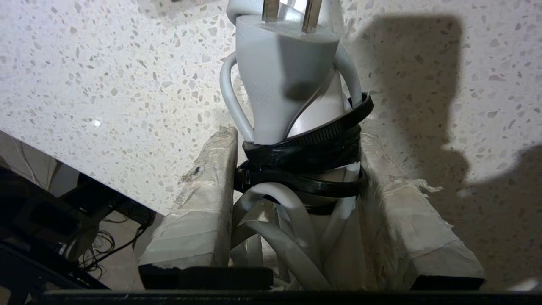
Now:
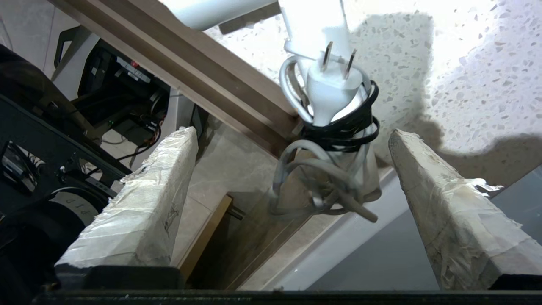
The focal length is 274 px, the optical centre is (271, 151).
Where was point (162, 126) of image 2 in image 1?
hidden
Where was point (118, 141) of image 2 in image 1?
[122, 220]
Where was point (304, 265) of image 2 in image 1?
out of view
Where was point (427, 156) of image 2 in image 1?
on the gripper
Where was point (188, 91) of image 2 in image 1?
hidden
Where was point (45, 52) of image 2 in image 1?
hidden
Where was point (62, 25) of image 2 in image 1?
hidden
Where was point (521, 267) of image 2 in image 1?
on the gripper
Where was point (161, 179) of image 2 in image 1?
on the gripper
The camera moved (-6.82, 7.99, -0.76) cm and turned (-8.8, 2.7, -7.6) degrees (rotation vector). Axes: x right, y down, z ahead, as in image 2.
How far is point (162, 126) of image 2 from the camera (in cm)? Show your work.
Match in image 1: hidden, so can't triangulate
Depth by eye ≈ 101.3 cm
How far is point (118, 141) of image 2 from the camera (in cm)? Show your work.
Match in image 1: (122, 220)
Lens distortion: small
Without the rotation = (122, 220) rotated by (8.8, -2.7, 7.6) degrees = (103, 157)
Parallax in y = 157 - 141 = 16 px
Pixels from centre = 157 - 151 = 6 px
Depth = (focal length · move down - pixels from centre · move ahead) / parallax = (274 · 7.99 - 6 · (-0.76)) / 16 = (2189.26 - (-4.56)) / 16 = 2193.82 / 16 = 137.1 cm
